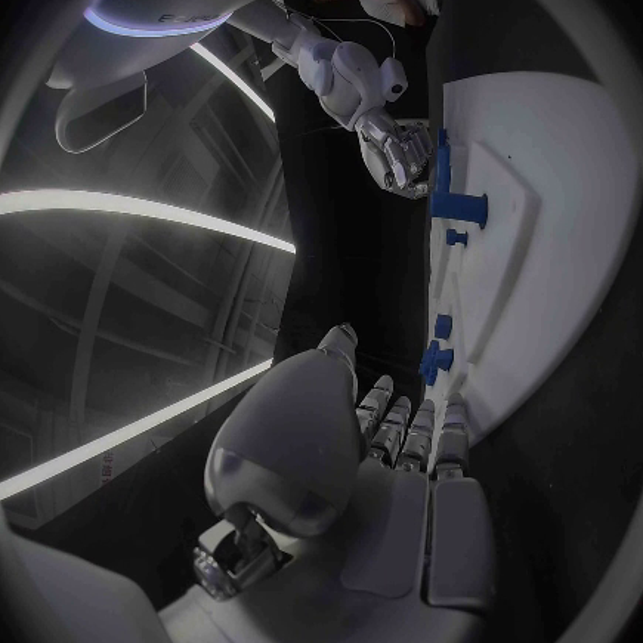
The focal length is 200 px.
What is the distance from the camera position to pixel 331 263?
175.0 centimetres

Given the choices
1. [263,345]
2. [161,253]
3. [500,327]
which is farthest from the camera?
[263,345]

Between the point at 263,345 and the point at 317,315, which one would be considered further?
the point at 263,345

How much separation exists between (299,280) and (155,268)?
1556mm

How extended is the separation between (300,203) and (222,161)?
1.49m

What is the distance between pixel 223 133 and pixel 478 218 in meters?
3.07

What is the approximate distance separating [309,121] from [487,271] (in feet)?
5.17

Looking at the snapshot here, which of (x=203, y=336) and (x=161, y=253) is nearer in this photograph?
(x=161, y=253)

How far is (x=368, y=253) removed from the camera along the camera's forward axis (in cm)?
156.0

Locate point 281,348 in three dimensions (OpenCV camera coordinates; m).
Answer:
(-0.378, 0.200, 1.851)

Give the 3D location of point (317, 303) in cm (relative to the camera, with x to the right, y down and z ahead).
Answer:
(-4.0, -12.8, 178.0)

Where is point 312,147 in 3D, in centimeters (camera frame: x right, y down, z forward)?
(-6.6, -105.4, 129.0)

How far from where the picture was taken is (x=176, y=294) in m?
1.91

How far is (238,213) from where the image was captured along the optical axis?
2.52 m

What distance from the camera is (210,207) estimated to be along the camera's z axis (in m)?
2.12

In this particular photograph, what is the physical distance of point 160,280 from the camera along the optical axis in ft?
5.61

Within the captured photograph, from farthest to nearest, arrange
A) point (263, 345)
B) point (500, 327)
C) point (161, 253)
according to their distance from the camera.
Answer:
1. point (263, 345)
2. point (161, 253)
3. point (500, 327)

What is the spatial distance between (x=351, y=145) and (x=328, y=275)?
88.3cm

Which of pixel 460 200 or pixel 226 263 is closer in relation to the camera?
pixel 460 200

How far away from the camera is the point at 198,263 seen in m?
2.10

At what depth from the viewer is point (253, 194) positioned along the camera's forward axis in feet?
8.72

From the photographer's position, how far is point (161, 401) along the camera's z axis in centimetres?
182.4

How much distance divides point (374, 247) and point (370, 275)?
18.3cm
